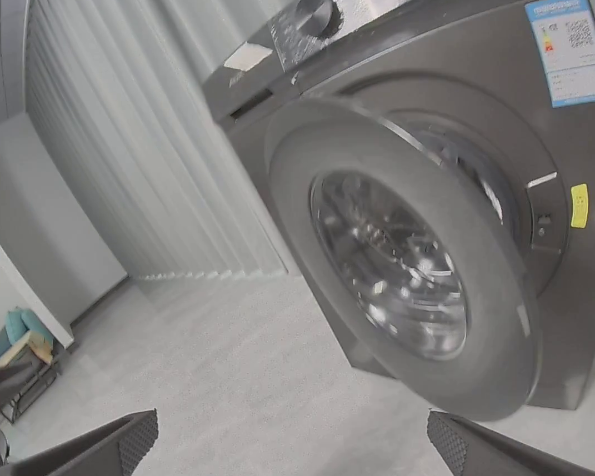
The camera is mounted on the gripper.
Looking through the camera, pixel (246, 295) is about 1.61 metres away.
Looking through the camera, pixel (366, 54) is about 0.32 metres away.
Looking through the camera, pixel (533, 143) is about 0.26 metres away.
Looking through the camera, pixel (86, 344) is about 2.25 metres away.
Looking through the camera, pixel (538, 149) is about 0.26 metres away.
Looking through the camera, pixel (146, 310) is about 2.24 metres away.
